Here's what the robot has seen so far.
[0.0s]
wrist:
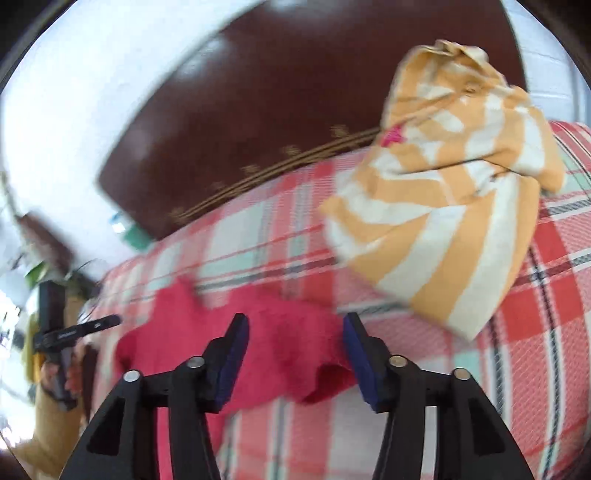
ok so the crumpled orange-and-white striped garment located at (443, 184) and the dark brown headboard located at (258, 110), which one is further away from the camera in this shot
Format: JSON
{"estimate": "dark brown headboard"}
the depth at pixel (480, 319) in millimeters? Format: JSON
{"estimate_mm": 91}
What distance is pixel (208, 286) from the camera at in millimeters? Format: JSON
{"estimate_mm": 257}
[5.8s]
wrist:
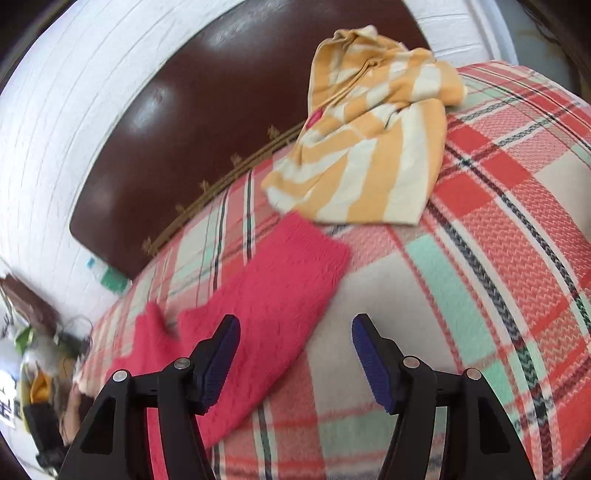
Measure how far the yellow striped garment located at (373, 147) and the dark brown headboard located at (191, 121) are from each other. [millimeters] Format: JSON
{"estimate_mm": 257}
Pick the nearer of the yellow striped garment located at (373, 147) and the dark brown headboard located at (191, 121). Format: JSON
{"estimate": "yellow striped garment"}
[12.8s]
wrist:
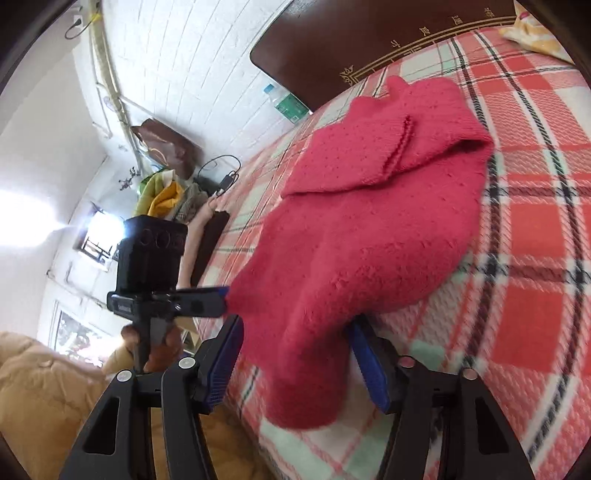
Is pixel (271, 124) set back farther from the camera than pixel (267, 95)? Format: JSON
{"estimate": true}
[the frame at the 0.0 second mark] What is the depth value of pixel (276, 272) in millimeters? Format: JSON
{"estimate_mm": 208}
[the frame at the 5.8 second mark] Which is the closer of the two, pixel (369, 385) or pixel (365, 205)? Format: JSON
{"estimate": "pixel (369, 385)"}
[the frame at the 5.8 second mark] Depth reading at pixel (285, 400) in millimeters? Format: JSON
{"estimate_mm": 108}
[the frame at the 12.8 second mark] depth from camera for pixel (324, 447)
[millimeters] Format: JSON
{"estimate_mm": 88}
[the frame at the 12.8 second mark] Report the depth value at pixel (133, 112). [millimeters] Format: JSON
{"estimate_mm": 740}
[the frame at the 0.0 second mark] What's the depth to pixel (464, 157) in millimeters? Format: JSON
{"estimate_mm": 127}
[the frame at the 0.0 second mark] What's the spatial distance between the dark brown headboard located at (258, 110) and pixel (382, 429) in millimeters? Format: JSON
{"estimate_mm": 322}
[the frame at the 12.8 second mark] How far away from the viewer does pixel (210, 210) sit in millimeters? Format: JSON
{"estimate_mm": 511}
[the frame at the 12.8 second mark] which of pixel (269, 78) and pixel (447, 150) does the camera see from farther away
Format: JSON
{"estimate": "pixel (269, 78)"}
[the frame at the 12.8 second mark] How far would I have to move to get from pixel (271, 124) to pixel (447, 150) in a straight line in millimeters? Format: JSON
{"estimate_mm": 651}
